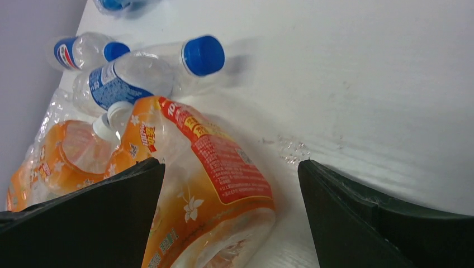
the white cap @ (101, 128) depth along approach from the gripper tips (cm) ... 9
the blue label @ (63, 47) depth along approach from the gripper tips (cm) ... 26
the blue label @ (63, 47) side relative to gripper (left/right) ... left
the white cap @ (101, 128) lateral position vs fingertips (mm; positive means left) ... 145
